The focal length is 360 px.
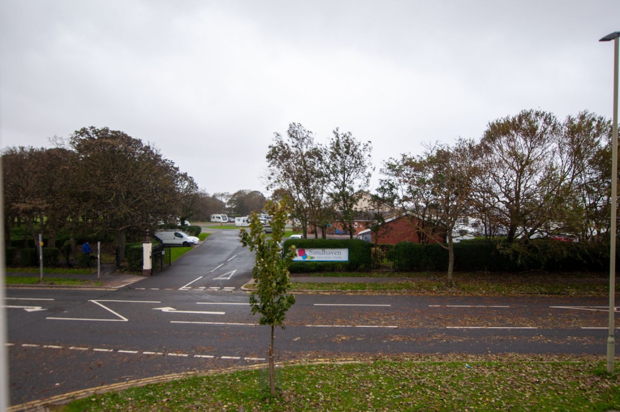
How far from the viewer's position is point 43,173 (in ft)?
75.7

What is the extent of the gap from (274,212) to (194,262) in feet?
71.1

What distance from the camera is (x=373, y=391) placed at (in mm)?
7543

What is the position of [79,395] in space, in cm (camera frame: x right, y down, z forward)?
(-487, 401, 754)

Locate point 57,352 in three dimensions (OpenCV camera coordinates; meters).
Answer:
(-7.02, 4.07, 9.91)

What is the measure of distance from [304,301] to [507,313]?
28.1 ft

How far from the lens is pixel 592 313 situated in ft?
48.1

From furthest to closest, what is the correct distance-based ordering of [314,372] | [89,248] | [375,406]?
[89,248], [314,372], [375,406]

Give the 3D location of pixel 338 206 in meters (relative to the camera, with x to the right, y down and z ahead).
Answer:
(2.07, 0.01, 25.70)

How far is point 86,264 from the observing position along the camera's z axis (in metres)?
23.6

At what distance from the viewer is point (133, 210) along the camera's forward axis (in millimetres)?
23094

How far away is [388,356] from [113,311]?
11042mm

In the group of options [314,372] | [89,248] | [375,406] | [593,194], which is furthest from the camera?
[89,248]

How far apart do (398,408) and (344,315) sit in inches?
282

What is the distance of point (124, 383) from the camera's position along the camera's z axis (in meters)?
8.10

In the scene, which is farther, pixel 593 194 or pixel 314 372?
pixel 593 194

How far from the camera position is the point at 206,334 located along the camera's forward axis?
38.0ft

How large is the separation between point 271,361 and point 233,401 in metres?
1.03

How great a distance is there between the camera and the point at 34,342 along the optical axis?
1070 centimetres

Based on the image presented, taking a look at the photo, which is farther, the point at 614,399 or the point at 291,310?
the point at 291,310

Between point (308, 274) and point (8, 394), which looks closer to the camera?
point (8, 394)

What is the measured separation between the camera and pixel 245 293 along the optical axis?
707 inches

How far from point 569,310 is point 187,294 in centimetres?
1733
